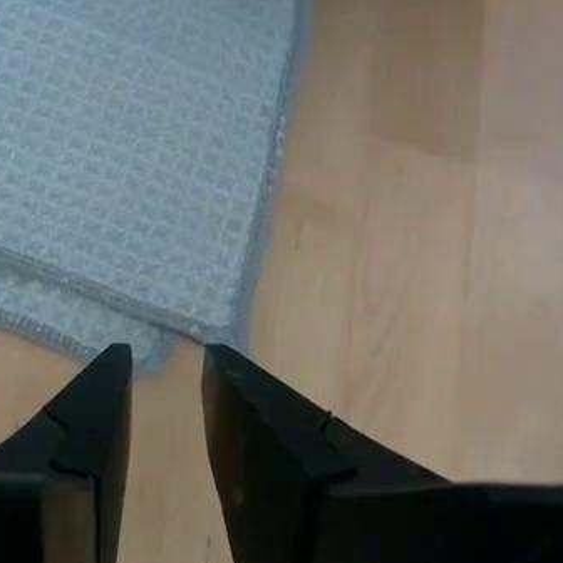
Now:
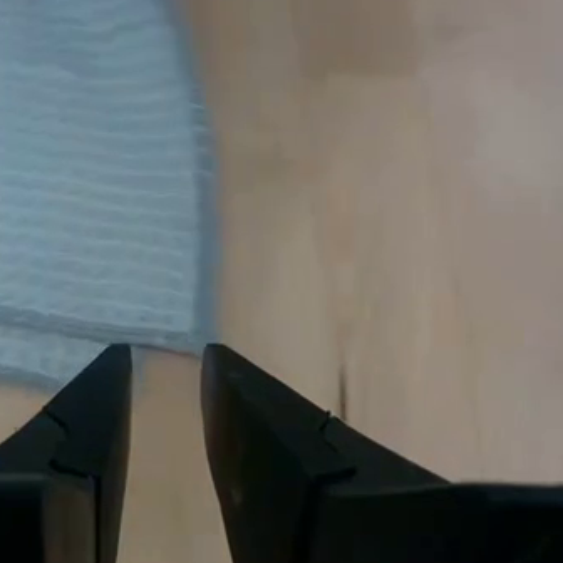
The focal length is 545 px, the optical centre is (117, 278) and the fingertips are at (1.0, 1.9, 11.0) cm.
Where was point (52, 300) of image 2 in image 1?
[98, 269]
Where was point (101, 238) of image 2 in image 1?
[156, 219]
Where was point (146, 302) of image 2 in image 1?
[188, 290]
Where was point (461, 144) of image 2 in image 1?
[499, 228]
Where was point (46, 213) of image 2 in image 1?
[107, 182]
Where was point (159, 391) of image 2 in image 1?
[183, 379]
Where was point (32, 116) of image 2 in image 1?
[110, 85]
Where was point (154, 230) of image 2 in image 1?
[209, 224]
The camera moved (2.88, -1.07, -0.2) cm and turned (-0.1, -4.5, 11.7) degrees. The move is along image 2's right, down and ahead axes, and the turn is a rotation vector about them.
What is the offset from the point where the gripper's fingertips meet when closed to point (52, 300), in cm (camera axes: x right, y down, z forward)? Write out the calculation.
Same point in image 1: (98, 269)
Lens distortion: small
With the camera's turn undone = (98, 269) rotated by (0.1, 4.5, -11.7) degrees = (139, 268)
Parallax in x = 139 − 52 = 87 px
Pixels from centre = 139 − 117 = 22 px
Depth = (focal length × move right − pixels from centre × move ahead) ÷ parallax = (545 × 2.88 − 22 × (-0.2)) ÷ 87 = (1569.6 − (-4.4)) ÷ 87 = 1574 ÷ 87 = 18.1 cm
Right of the camera = (x − centre x) × depth ÷ focal length = (52 − 117) × 18.1 ÷ 545 = -2.2 cm
Down from the camera = (y − centre y) × depth ÷ focal length = (300 − 278) × 18.1 ÷ 545 = 0.7 cm
Offset = (right, down, depth) − fingertips = (-2.2, 0.7, 18.1) − (1.0, 1.9, 11.0) = (-3.2, -1.2, 7.1) cm
Between the fingers? no
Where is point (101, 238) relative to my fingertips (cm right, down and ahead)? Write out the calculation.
Same point in image 1: (156, 219)
Lens distortion: small
With the camera's turn undone = (156, 219) rotated by (0.1, 4.5, -11.7) degrees = (186, 206)
Parallax in x = 186 − 101 = 85 px
Pixels from centre = 186 − 117 = 69 px
Depth = (focal length × move right − pixels from centre × move ahead) ÷ parallax = (545 × 2.88 − 69 × (-0.2)) ÷ 85 = (1569.6 − (-13.8)) ÷ 85 = 1583.4 ÷ 85 = 18.6 cm
Right of the camera = (x − centre x) × depth ÷ focal length = (101 − 117) × 18.6 ÷ 545 = -0.5 cm
Down from the camera = (y − centre y) × depth ÷ focal length = (238 − 278) × 18.6 ÷ 545 = -1.4 cm
Offset = (right, down, depth) − fingertips = (-0.5, -1.4, 18.6) − (1.0, 1.9, 11.0) = (-1.5, -3.3, 7.6) cm
Between the fingers? no
